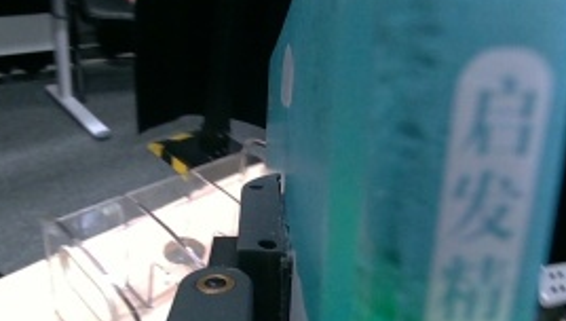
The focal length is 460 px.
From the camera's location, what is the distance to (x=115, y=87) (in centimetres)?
232.5

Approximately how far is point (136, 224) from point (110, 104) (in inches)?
74.12

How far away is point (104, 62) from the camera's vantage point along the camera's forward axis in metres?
2.571

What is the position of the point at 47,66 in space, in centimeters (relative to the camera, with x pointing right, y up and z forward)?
(-120.3, 47.9, 231.7)

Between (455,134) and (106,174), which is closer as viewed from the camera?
(455,134)

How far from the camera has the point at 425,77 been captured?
42 millimetres

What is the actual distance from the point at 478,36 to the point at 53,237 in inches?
15.19

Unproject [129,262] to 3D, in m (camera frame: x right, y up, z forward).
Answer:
(-0.159, -0.106, 0.462)

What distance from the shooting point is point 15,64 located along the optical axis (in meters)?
2.191

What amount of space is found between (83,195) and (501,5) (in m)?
1.692

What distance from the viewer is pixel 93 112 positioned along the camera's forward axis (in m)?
2.070

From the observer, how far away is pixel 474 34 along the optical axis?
0.041 meters

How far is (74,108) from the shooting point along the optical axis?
198.7cm

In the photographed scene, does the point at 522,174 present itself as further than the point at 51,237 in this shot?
No

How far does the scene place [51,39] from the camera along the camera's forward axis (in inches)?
77.85

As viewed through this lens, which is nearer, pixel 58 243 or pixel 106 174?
pixel 58 243

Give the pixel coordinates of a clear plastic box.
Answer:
(123, 254)

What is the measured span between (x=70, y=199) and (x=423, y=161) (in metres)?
1.676
